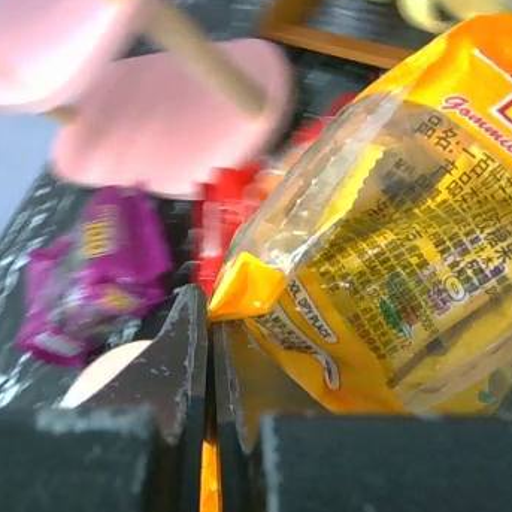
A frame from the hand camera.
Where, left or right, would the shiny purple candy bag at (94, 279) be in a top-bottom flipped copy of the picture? left
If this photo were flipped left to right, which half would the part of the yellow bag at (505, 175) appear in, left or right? left
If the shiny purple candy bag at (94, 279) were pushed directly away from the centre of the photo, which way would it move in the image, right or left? left
